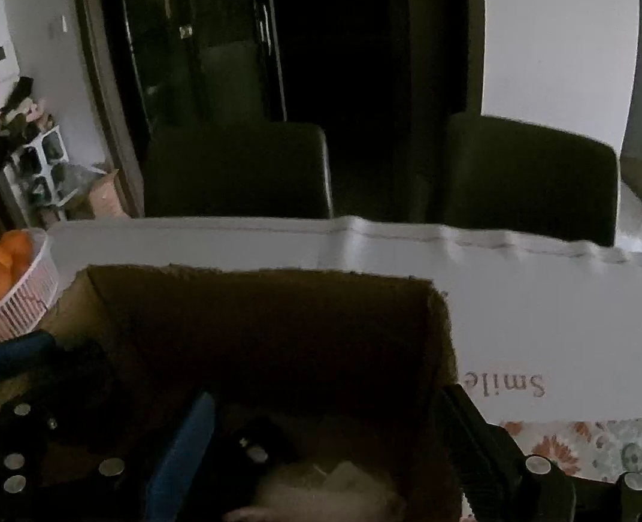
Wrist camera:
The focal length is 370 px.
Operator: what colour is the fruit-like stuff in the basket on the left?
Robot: Orange
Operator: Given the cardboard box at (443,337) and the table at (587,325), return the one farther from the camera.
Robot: the table
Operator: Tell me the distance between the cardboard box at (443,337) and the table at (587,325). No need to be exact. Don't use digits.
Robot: thirty centimetres
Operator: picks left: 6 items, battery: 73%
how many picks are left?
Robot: There are 6 items left to pick.
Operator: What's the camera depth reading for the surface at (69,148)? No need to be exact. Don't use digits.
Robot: one hundred fifty centimetres
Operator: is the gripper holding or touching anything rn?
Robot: I can't tell for sure, since the space between the jaws is dark and partly hidden by the box.
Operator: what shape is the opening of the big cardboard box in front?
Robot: Roughly rectangular
